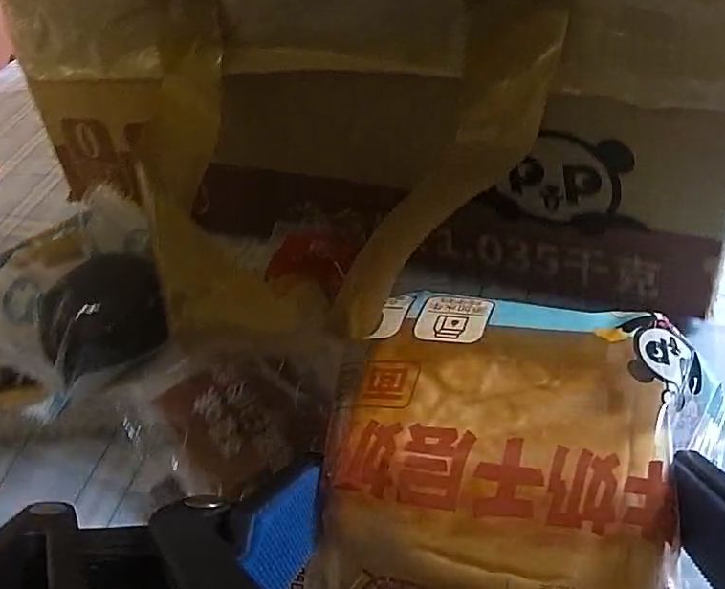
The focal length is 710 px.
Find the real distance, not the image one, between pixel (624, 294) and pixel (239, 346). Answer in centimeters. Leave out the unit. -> 12
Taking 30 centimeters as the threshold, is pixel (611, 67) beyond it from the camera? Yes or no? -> No
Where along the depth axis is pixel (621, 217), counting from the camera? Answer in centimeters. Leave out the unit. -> 20
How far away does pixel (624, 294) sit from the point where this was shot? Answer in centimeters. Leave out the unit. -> 22
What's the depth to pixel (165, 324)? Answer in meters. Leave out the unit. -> 0.21
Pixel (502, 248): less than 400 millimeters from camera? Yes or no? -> Yes
